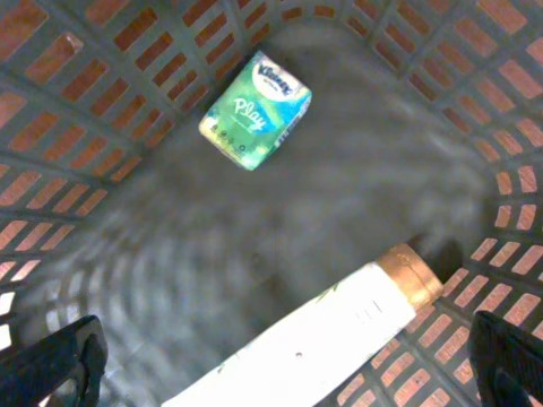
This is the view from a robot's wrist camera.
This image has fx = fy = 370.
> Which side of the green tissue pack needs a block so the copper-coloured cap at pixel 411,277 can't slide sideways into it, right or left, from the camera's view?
right
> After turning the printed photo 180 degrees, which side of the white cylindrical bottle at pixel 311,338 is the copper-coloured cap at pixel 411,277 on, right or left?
left
